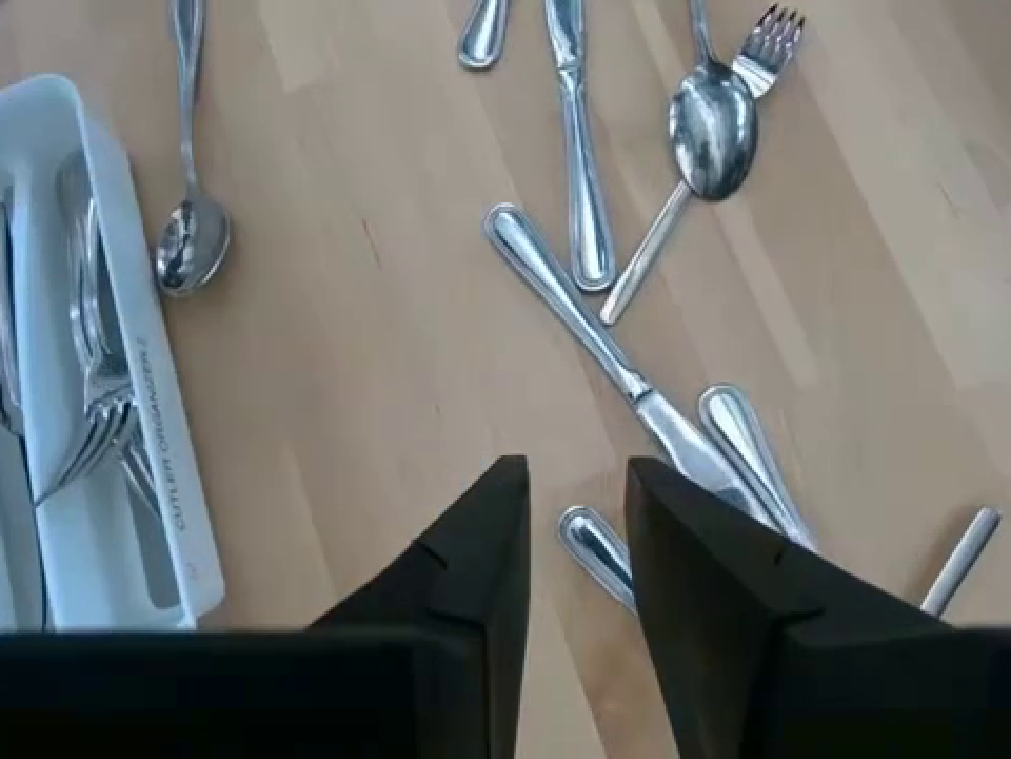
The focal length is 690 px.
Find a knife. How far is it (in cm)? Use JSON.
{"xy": [590, 230], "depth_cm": 31.7}
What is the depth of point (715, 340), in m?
0.303
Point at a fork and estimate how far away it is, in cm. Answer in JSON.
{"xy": [763, 55], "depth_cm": 31.7}
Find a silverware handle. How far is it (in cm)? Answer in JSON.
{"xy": [510, 232], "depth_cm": 32.3}
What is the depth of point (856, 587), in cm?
6.7
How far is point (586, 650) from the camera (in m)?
0.290
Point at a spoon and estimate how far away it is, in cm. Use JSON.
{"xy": [192, 245], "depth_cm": 33.6}
